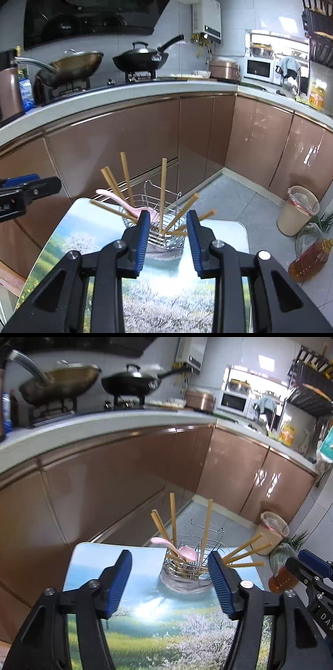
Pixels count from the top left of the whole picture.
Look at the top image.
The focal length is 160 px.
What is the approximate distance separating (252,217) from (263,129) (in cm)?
63.7

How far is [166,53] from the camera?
697mm

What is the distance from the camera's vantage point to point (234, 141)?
1.176 meters

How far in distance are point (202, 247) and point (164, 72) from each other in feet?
4.497

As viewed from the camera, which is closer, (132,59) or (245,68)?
(132,59)

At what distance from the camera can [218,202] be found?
1.117m

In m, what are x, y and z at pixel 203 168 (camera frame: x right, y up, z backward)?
(0.256, -0.011, -1.085)

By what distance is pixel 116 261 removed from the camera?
0.219ft

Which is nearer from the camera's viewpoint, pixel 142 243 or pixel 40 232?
pixel 142 243

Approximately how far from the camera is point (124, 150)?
0.593m

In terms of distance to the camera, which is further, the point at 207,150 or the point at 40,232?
the point at 207,150

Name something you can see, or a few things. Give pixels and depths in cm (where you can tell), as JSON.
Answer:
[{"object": "small table", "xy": [68, 236], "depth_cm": 38.4}, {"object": "oil bottle", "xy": [309, 259]}, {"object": "pink spoon", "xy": [112, 195], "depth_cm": 30.7}, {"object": "wire utensil basket", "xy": [155, 198]}, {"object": "beige bin", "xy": [299, 210], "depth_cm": 65.8}]

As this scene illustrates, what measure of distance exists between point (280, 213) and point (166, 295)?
3.380 feet

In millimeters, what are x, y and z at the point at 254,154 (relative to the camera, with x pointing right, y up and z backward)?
(675, 96, -1065)

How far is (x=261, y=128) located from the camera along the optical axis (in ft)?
3.107

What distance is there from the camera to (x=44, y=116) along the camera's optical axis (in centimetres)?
33.3

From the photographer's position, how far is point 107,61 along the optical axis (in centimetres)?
82.9
